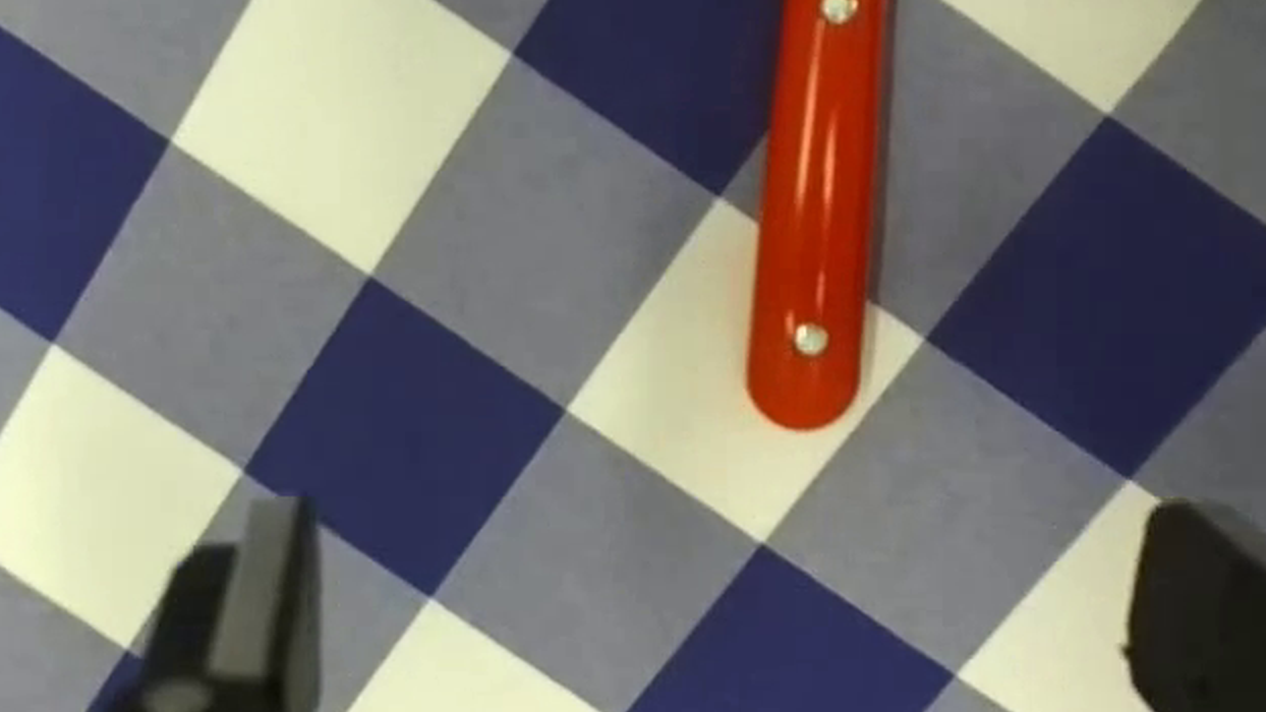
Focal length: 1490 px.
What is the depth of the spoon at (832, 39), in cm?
21.7
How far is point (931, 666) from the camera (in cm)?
26.0
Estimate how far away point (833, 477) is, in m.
0.25
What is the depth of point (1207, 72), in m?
0.23
